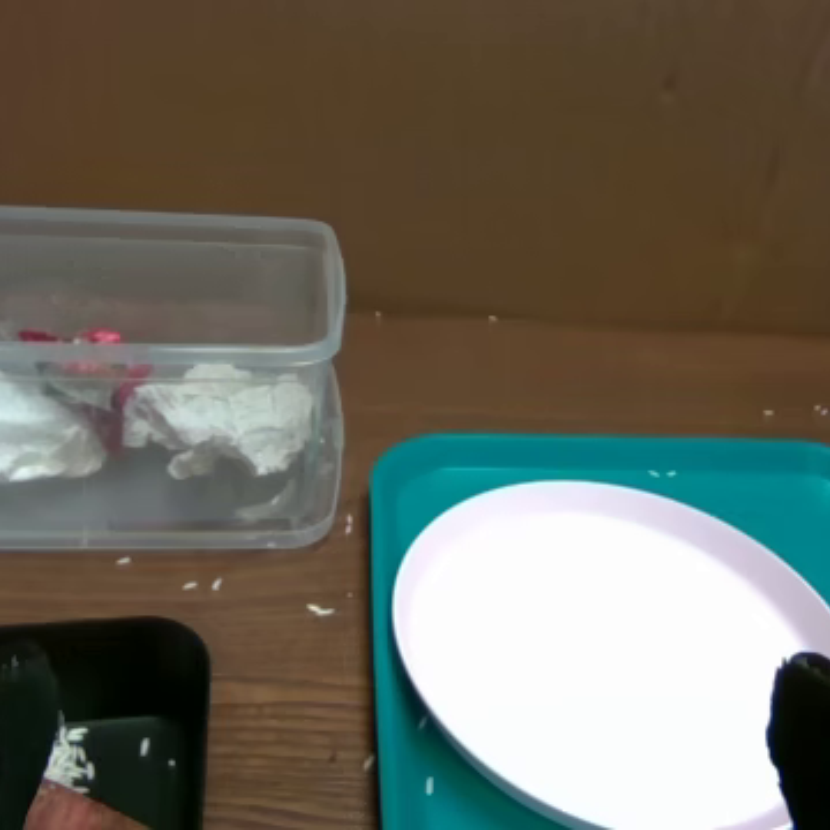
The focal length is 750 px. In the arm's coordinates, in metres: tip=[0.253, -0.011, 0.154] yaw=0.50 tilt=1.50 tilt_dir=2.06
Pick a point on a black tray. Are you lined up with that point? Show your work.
Black tray: at (130, 665)
Spot straight below the gripper: below the picture
Error right in the picture: about -0.086 m
Error up in the picture: about 0.115 m
Picture right, in the arm's axes = (cos(yaw), sin(yaw)) = (cos(0.50), sin(0.50)) = (0.878, 0.479)
Picture up, in the arm's axes = (-sin(yaw), cos(yaw)) = (-0.479, 0.878)
Move = error right * picture right + error up * picture up = -0.086 * (0.878, 0.479) + 0.115 * (-0.479, 0.878) = (-0.131, 0.060) m
New position = tip + move = (0.253, -0.011) + (-0.131, 0.060) = (0.122, 0.049) m
Distance to move = sqrt((-0.131)^2 + 0.060^2) = 0.144 m
Lined up (within 0.02 m)? 0.144 >= 0.02, so no
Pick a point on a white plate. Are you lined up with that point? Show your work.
White plate: at (602, 619)
Spot straight below the gripper: below the picture
Error right in the picture: about 0.098 m
Error up in the picture: about 0.172 m
Picture right, in the arm's axes = (cos(yaw), sin(yaw)) = (cos(0.50), sin(0.50)) = (0.878, 0.479)
Picture up, in the arm's axes = (-sin(yaw), cos(yaw)) = (-0.479, 0.878)
Move = error right * picture right + error up * picture up = 0.098 * (0.878, 0.479) + 0.172 * (-0.479, 0.878) = (0.004, 0.198) m
New position = tip + move = (0.253, -0.011) + (0.004, 0.198) = (0.257, 0.187) m
Distance to move = sqrt(0.004^2 + 0.198^2) = 0.198 m
Lined up (within 0.02 m)? 0.198 >= 0.02, so no
